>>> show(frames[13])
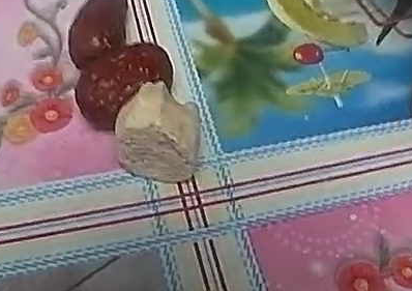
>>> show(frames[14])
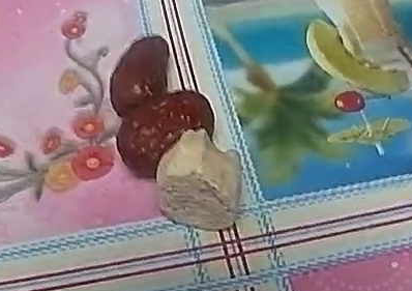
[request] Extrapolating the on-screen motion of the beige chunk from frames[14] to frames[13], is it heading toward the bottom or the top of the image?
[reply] The top.
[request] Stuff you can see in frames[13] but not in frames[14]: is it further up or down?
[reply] Down.
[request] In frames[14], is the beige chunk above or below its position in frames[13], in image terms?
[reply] Below.
